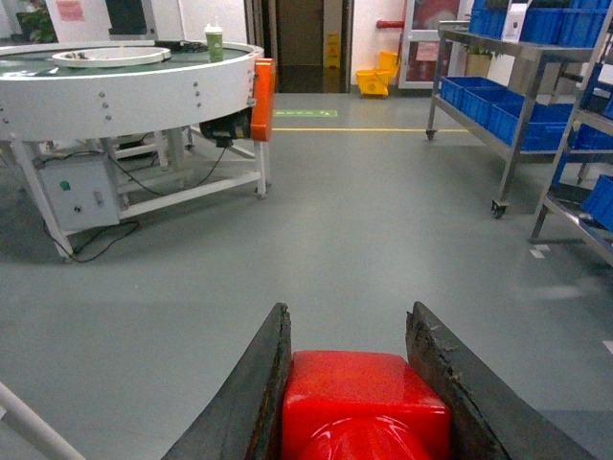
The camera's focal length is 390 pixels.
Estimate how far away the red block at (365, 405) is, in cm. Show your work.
Actual span ~ 3.1 cm
Endpoints: (284, 405), (443, 405)
Span in pixels = 443 - 284 = 159 px
Depth = focal length * actual span / span in pixels = 390 * 3.1 / 159 = 7.6 cm
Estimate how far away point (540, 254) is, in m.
1.954
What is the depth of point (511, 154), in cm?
208.4
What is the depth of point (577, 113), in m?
1.693
